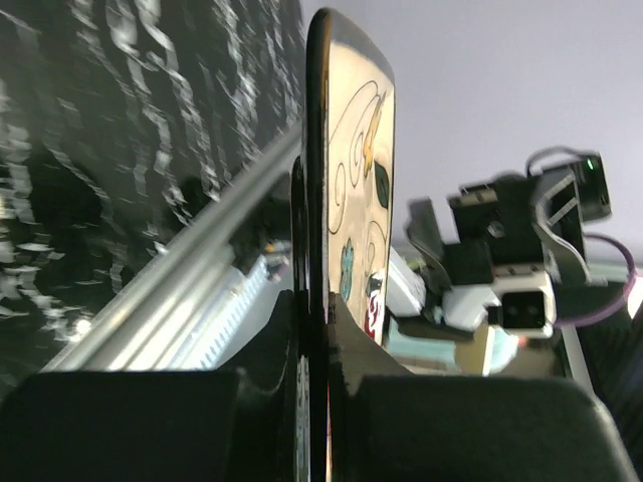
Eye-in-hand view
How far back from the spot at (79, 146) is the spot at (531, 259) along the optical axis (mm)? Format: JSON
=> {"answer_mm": 97}
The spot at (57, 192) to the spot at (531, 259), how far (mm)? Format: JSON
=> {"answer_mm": 404}
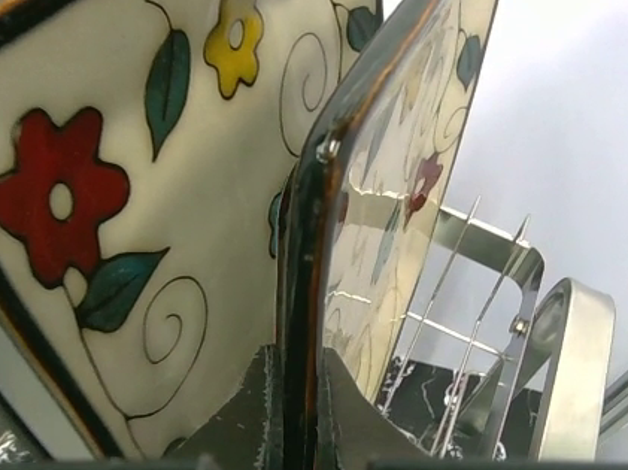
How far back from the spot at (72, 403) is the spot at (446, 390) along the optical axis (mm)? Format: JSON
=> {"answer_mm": 565}
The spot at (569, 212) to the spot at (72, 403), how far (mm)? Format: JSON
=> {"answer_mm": 479}
